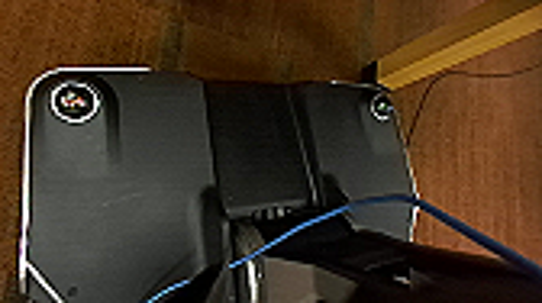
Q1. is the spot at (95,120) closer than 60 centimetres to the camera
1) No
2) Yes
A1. 2) Yes

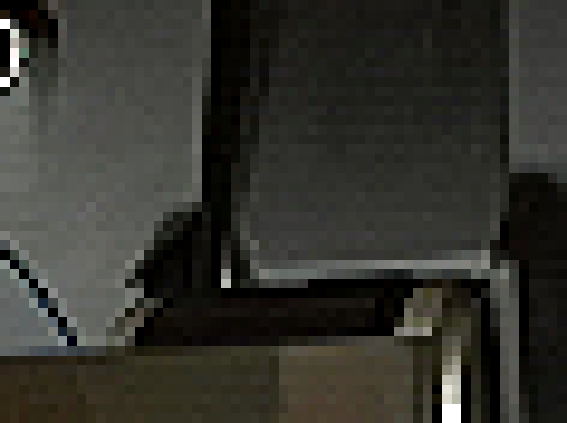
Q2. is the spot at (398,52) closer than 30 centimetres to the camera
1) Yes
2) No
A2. 2) No

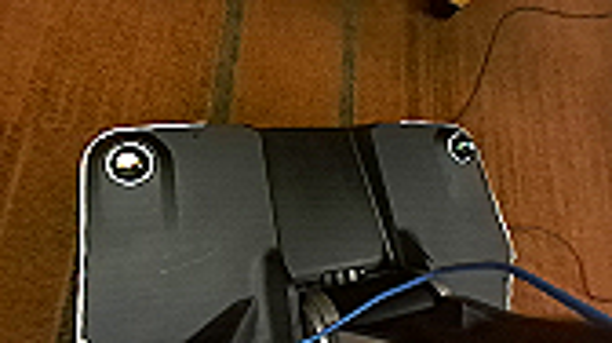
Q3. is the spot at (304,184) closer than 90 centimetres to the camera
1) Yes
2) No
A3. 1) Yes

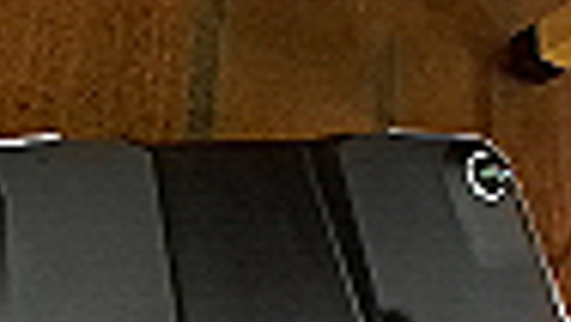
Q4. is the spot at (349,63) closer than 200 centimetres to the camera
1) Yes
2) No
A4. 1) Yes

